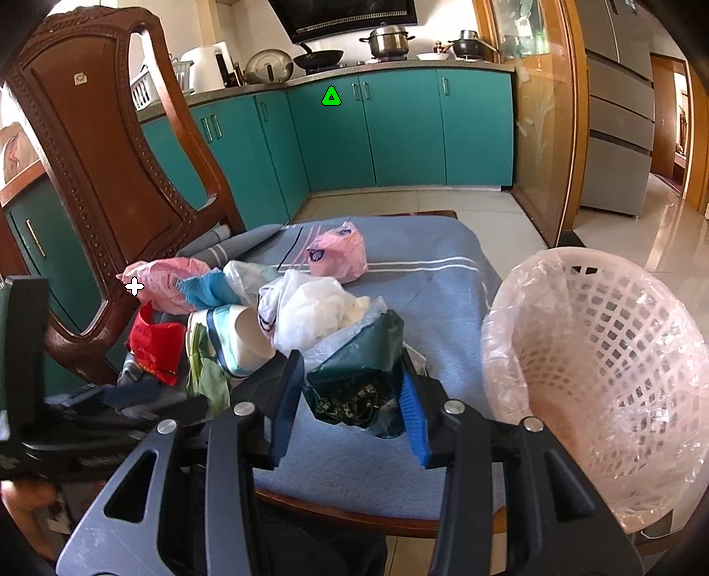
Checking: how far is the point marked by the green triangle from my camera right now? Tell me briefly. Estimated at 48.4 in.
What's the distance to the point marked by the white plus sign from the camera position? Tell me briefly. Around 8.9 in.
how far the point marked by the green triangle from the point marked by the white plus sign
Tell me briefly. Looks like 57.8 in.
